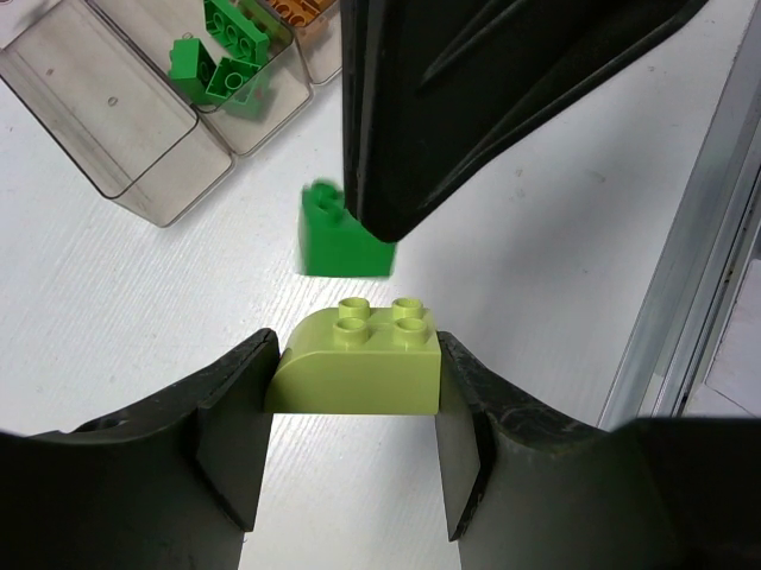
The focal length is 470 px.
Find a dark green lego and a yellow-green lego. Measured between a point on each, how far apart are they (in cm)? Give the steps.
Dark green lego: pixel (194, 68), depth ≈ 32.3 cm
Yellow-green lego: pixel (354, 359), depth ≈ 11.9 cm
Difference across the image ≈ 21.0 cm
Depth difference = 32.3 - 11.9 = 20.4 cm
Straight-line distance = √(difference across the image² + depth difference²) = √(21.0² + 20.4²) = 29.3 cm
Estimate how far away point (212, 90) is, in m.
0.332
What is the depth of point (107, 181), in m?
0.351
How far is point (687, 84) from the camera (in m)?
0.326
